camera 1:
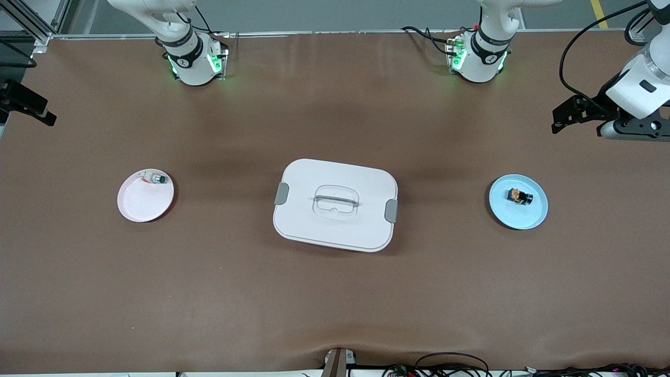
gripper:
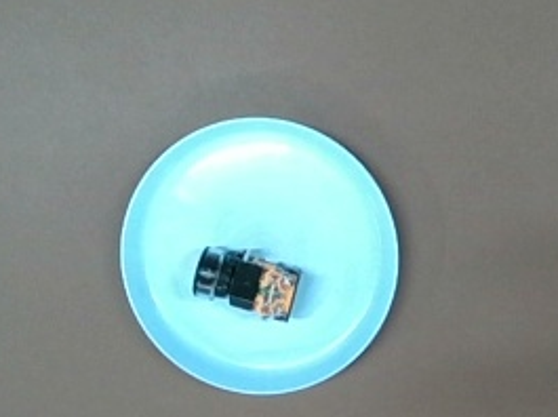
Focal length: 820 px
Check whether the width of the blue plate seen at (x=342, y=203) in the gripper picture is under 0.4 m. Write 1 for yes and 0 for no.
1
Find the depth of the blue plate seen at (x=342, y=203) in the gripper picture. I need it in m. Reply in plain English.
I'd say 0.552 m.
